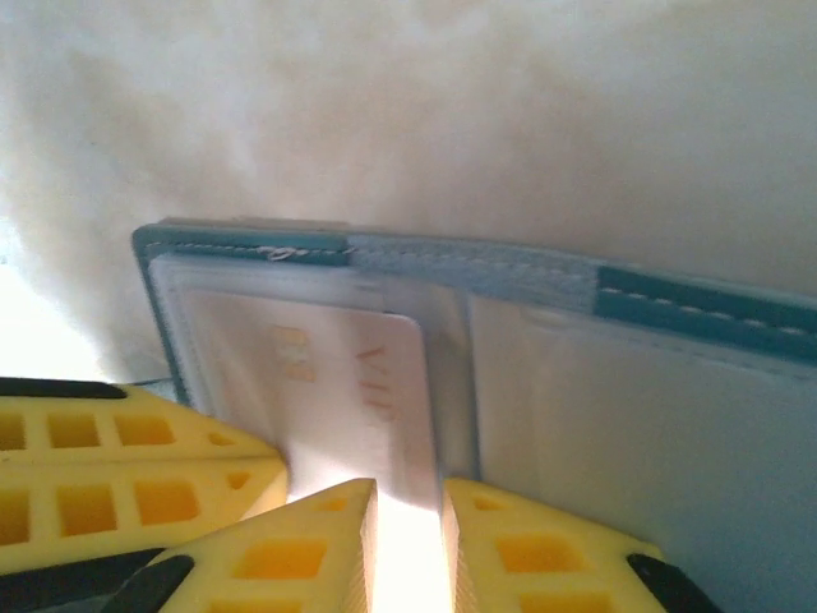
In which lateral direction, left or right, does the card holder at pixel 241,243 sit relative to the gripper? Left, judging by the image.
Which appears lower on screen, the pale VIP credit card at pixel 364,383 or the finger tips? In the picture, the finger tips appear lower than the pale VIP credit card at pixel 364,383.
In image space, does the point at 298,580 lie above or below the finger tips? The point at 298,580 appears below the finger tips in the photo.
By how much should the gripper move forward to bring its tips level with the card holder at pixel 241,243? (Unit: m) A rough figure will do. Around 0.02 m to go.
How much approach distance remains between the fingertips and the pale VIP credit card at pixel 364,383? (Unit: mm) 5 mm along the approach axis.
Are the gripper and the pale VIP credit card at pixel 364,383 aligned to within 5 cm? Yes.
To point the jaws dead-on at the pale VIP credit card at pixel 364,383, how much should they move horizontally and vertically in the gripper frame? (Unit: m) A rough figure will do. You'd move 0.01 m left and 0.02 m up.
